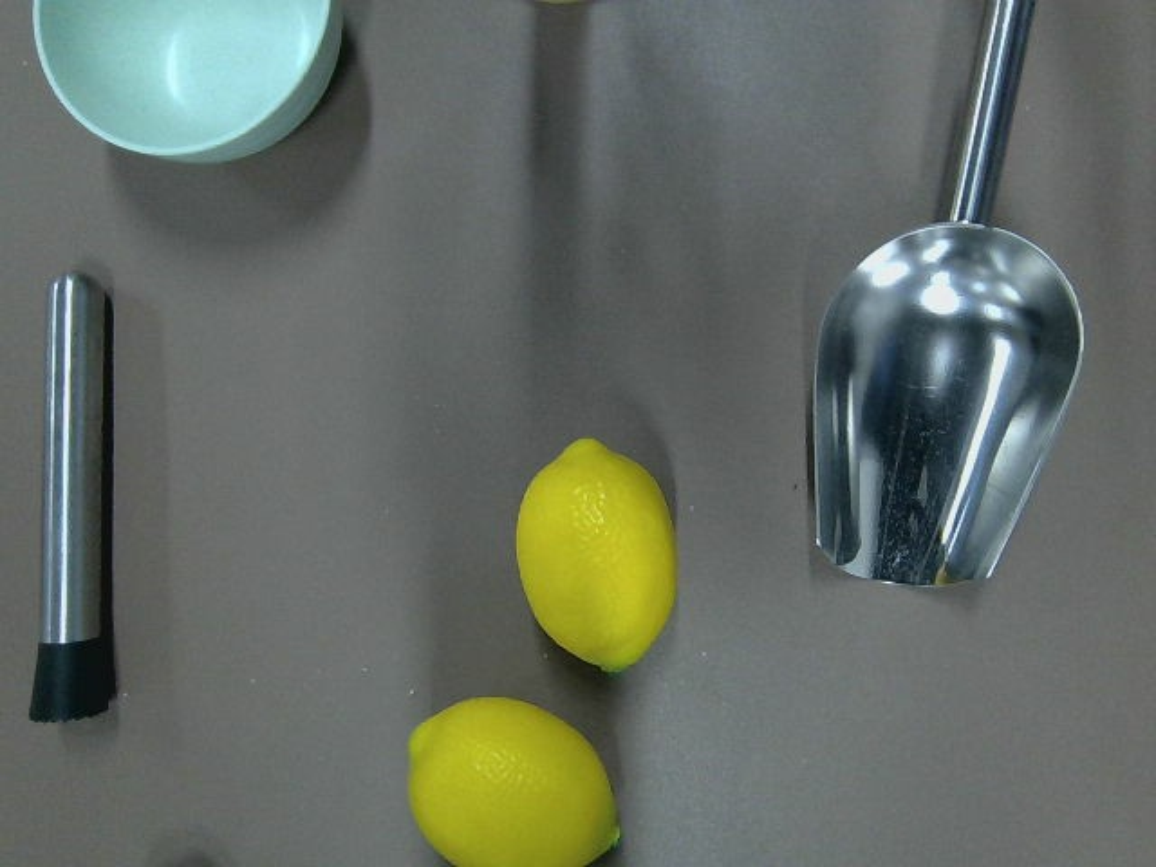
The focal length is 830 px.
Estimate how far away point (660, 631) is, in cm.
33.8
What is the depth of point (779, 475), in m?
0.367
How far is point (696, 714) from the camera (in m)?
0.369
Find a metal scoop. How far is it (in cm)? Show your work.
Position in the image: (952, 335)
Edge pixels: (868, 257), (1081, 346)
Size in pixels = √((1081 − 868)² + (346 − 257)²) = 231 px
Real size ≈ 8.6 cm
Depth = focal length × real size ÷ size in pixels = 830 × 8.6 ÷ 231 = 30.9 cm
